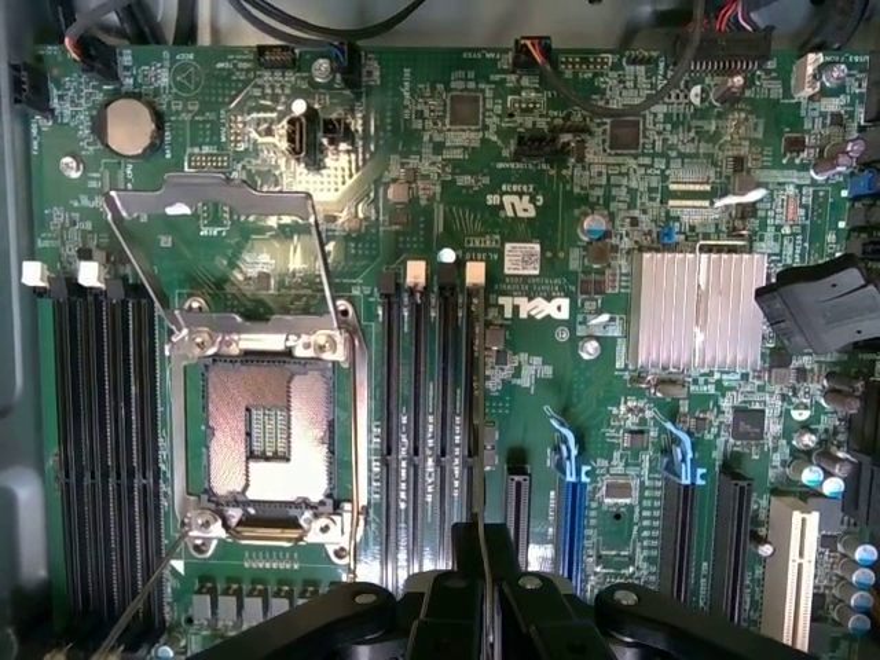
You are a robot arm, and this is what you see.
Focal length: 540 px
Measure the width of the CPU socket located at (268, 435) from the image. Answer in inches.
~1.9 in
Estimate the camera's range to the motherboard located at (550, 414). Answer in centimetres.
~20.7 cm
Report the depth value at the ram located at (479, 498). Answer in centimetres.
~20.8 cm
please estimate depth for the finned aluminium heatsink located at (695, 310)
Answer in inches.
~7.5 in
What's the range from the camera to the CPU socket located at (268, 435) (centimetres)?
~20.9 cm
